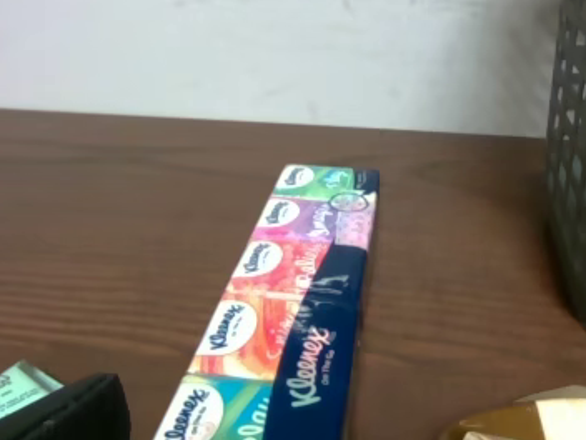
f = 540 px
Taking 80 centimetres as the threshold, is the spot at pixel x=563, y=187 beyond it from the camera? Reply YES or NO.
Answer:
NO
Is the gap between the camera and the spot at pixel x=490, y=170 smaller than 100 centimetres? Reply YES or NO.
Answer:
YES
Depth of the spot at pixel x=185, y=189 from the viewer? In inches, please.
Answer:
It's roughly 19.7 inches from the lens.
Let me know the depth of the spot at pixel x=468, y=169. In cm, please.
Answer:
52.3 centimetres from the camera.
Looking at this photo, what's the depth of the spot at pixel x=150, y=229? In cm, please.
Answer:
Around 45.0 centimetres.
